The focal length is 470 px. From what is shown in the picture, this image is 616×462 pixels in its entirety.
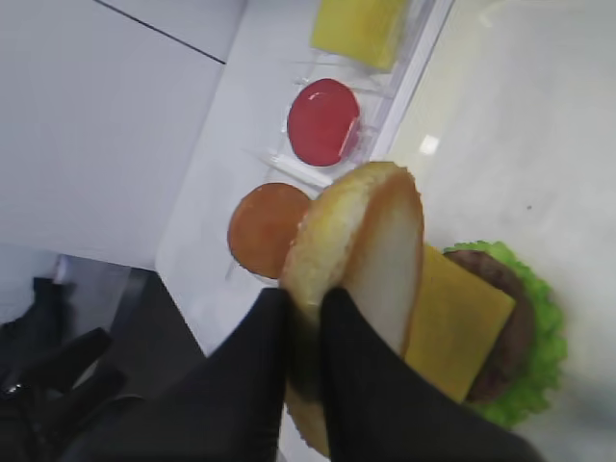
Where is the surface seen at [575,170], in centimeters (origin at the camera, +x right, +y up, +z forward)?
(16.7, 2.9, 29.9)

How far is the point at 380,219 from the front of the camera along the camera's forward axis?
0.14 meters

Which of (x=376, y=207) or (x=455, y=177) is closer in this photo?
(x=376, y=207)

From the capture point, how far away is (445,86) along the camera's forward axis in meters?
0.40

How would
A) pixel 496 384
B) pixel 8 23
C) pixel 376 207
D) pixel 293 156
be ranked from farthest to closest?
pixel 8 23 > pixel 293 156 > pixel 496 384 > pixel 376 207

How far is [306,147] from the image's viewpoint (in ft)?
1.47

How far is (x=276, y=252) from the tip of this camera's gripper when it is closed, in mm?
331

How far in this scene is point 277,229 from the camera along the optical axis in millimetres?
447

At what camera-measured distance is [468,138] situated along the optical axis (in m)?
0.37

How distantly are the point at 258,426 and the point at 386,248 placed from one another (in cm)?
9.1

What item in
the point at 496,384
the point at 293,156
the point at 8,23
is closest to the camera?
the point at 496,384

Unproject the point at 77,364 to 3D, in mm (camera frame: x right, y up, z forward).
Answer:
(-214, -135, 434)

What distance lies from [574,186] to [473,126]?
0.317 feet

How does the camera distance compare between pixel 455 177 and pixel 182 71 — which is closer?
pixel 455 177

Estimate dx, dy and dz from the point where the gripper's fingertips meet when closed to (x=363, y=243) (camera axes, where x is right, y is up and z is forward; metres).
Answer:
(0.015, 0.018, 0.006)

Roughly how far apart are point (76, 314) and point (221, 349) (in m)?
1.25

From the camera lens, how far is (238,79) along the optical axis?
77.3cm

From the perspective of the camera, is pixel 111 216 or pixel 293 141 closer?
pixel 293 141

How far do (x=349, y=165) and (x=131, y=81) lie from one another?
0.47m

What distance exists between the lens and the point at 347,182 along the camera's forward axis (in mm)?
136

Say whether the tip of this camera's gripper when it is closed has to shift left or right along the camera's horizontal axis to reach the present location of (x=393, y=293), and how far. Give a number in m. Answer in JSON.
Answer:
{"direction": "right", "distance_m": 0.028}

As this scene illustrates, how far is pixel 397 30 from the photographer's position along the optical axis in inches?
18.08

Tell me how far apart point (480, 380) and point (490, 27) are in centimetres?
27.6

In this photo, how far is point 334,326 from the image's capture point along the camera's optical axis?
0.10 meters

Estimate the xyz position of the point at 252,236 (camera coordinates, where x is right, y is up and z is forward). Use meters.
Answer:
(-0.054, -0.018, 0.438)

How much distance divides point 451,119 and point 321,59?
0.24m

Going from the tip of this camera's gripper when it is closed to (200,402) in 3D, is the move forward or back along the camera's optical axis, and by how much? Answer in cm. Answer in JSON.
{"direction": "back", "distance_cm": 5.5}
